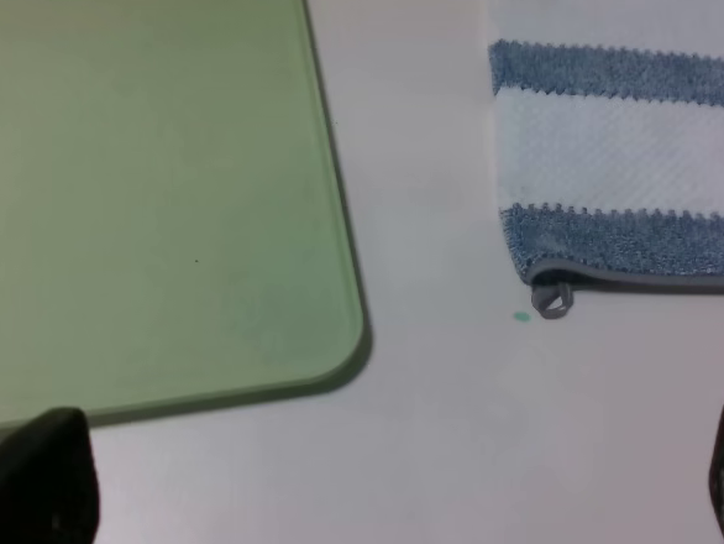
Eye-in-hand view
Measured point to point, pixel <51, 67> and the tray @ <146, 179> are 12.0 cm apart.
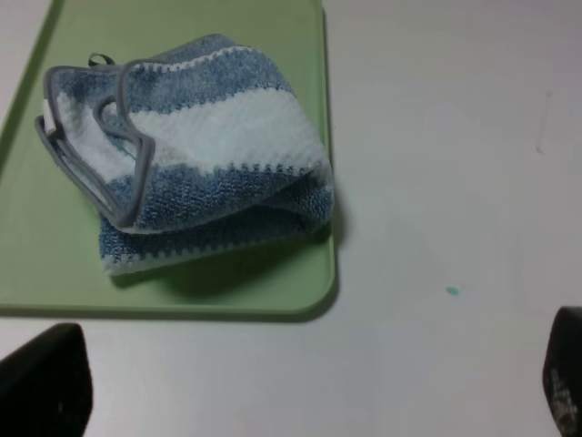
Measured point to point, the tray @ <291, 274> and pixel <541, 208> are 20.8 cm apart.
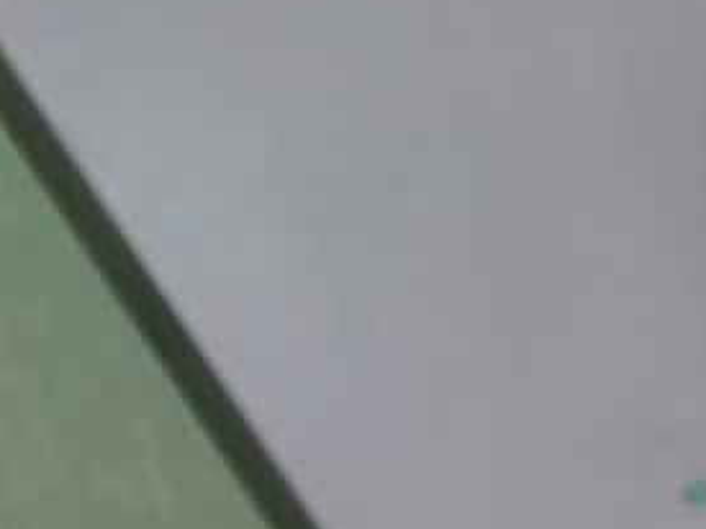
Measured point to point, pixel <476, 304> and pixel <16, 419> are 12.3 cm apart.
